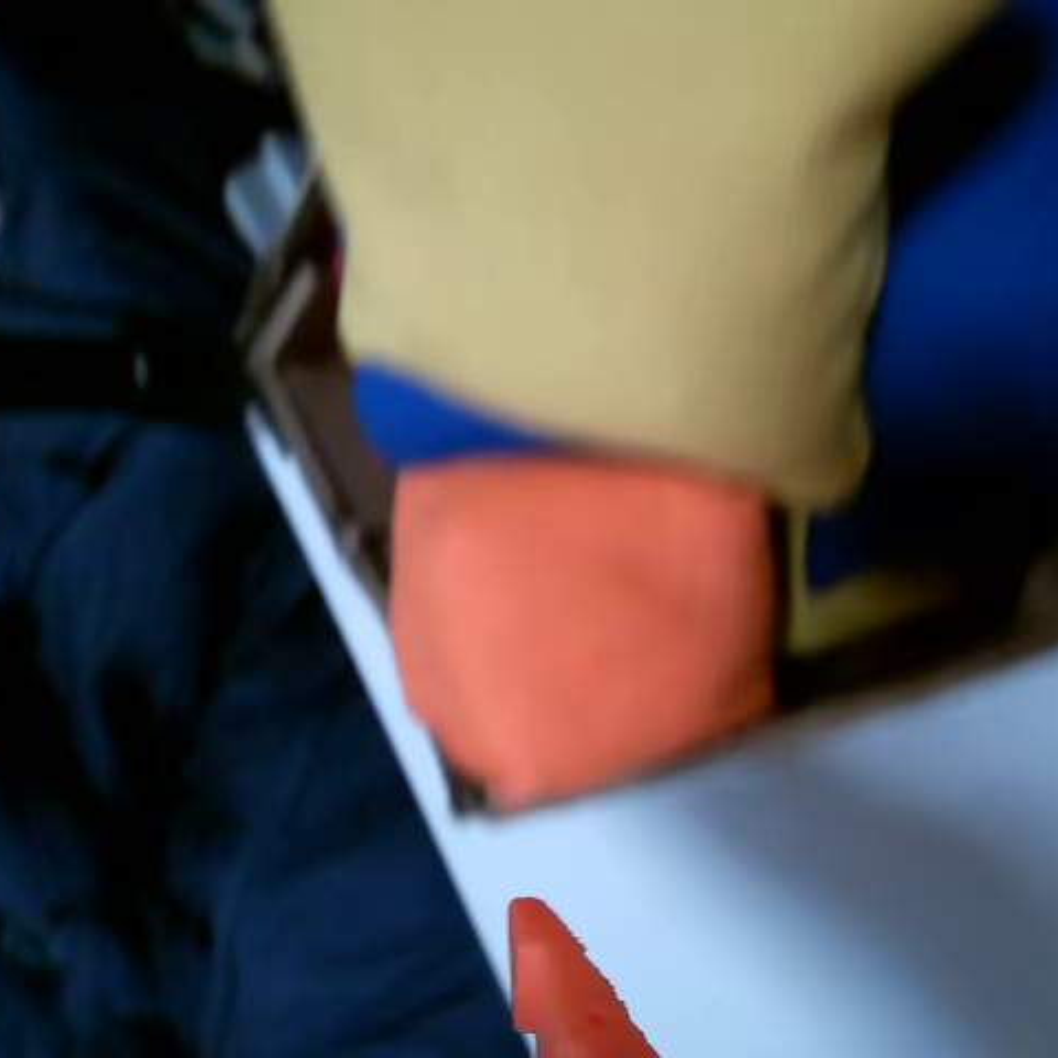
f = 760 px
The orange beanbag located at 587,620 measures 6.8 centimeters across.
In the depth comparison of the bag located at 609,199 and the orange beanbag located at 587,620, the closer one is the bag.
